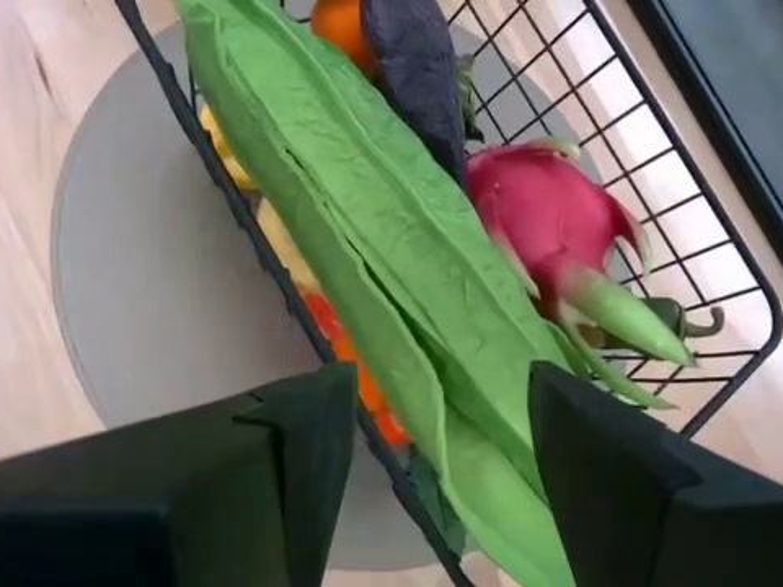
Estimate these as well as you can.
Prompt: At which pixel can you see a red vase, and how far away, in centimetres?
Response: I don't see the red vase anywhere in the frame.

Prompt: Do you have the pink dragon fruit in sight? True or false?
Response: true

